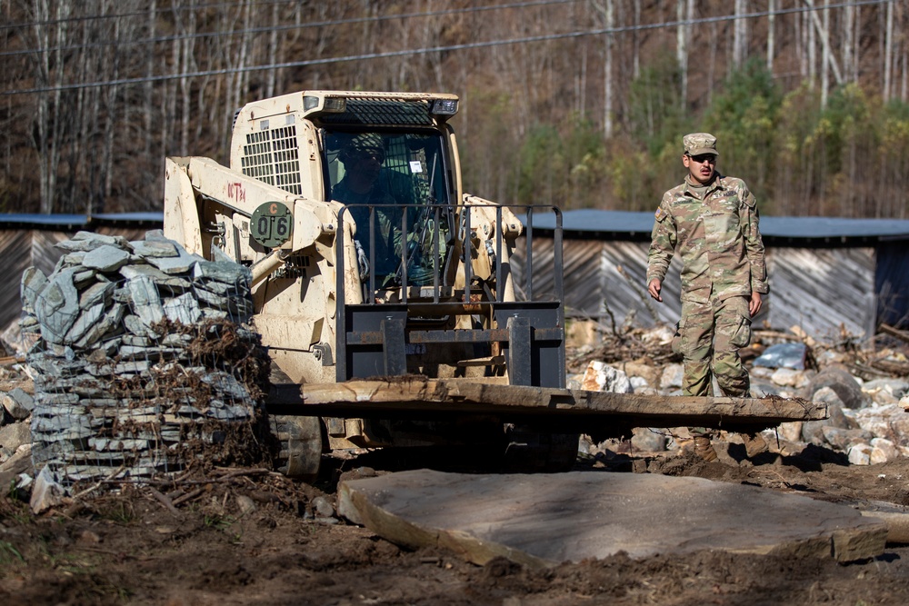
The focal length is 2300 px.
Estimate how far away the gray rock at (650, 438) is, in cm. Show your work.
Opposite edges: (630, 440), (666, 440)
Actual span ~ 31.8 cm
Apparent span = 666 - 630 = 36 px
Distance = focal length * actual span / apparent span = 2300 * 31.8 / 36 = 2031.7 cm
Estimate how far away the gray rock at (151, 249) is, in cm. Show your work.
Opposite edges: (132, 248), (177, 249)
Actual span ~ 26.6 cm
Apparent span = sqrt((177 - 132)**2 + (249 - 248)**2) = 45 px
Distance = focal length * actual span / apparent span = 2300 * 26.6 / 45 = 1359.6 cm
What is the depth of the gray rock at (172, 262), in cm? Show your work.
Opposite edges: (145, 258), (199, 259)
Actual span ~ 31.8 cm
Apparent span = sqrt((199 - 145)**2 + (259 - 258)**2) = 54 px
Distance = focal length * actual span / apparent span = 2300 * 31.8 / 54 = 1354.4 cm
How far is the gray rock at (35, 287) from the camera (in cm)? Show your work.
Opposite edges: (40, 270), (23, 311)
Actual span ~ 25.9 cm
Apparent span = sqrt((40 - 23)**2 + (311 - 270)**2) = 44 px
Distance = focal length * actual span / apparent span = 2300 * 25.9 / 44 = 1353.9 cm
